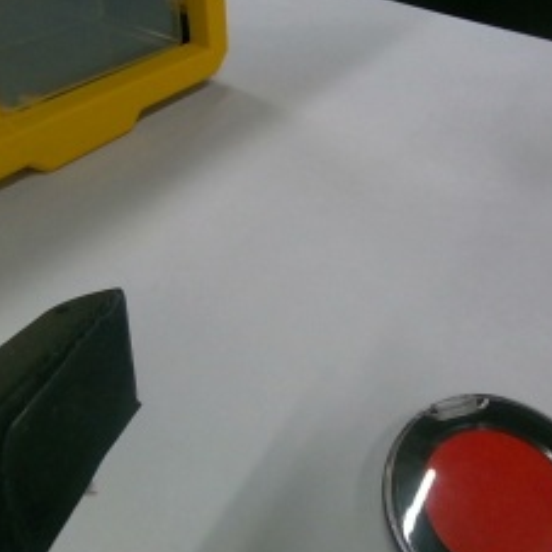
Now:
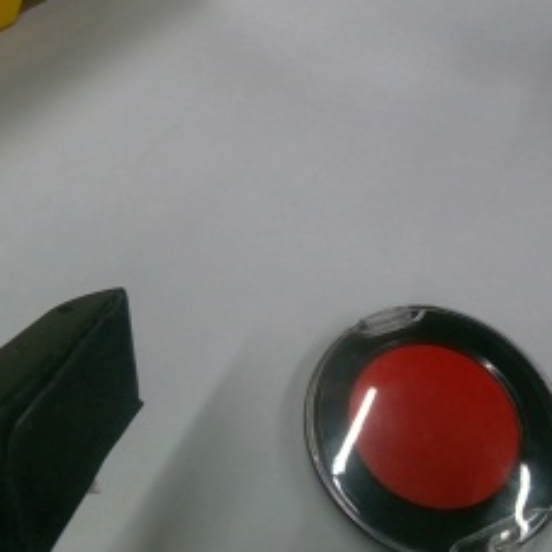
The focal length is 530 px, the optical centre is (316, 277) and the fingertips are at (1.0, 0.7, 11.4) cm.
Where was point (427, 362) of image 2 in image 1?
[493, 447]
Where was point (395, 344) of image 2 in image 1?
[463, 428]
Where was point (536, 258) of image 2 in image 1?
out of view
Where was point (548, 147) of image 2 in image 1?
out of view
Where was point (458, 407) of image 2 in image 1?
[522, 490]
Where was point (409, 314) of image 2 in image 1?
[475, 402]
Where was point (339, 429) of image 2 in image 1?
[413, 500]
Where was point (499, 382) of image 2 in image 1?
out of view
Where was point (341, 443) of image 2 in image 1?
[415, 514]
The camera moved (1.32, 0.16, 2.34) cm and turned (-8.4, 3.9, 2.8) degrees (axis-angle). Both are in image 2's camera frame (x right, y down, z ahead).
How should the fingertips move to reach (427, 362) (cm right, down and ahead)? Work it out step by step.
Match in image 1: (493, 447)
Lens distortion: small, but there's too little parallax to triangulate reliably
Depth by eye: about 13.5 cm
Right of the camera = (x - centre x) * depth / focal length = (427 - 316) * 13.5 / 530 = 2.8 cm
Down from the camera = (y - centre y) * depth / focal length = (362 - 277) * 13.5 / 530 = 2.2 cm
From the fingertips = (right, down, depth) - fingertips = (2.8, 2.2, 13.5) - (1.0, 0.7, 11.4) = (1.8, 1.5, 2.1) cm
Would closing now pinch that exact spot? no
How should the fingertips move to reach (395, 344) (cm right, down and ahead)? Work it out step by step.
Match in image 1: (463, 428)
Lens distortion: small
Corrected for the turn = (463, 428) rotated by (8.4, -3.9, -2.8) degrees = (426, 339)
Parallax in x = 426 - 395 = 31 px
Pixels from centre = 426 - 316 = 110 px
Depth = (focal length * move right - pixels from centre * move ahead) / parallax = (530 * 1.32 - 110 * 2.34) / 31 = (699.6 - 257.4) / 31 = 442.2 / 31 = 14.3 cm
Right of the camera = (x - centre x) * depth / focal length = (395 - 316) * 14.3 / 530 = 2.1 cm
Down from the camera = (y - centre y) * depth / focal length = (344 - 277) * 14.3 / 530 = 1.8 cm
From the fingertips = (right, down, depth) - fingertips = (2.1, 1.8, 14.3) - (1.0, 0.7, 11.4) = (1.1, 1.1, 2.9) cm
Would closing now pinch that exact spot? no
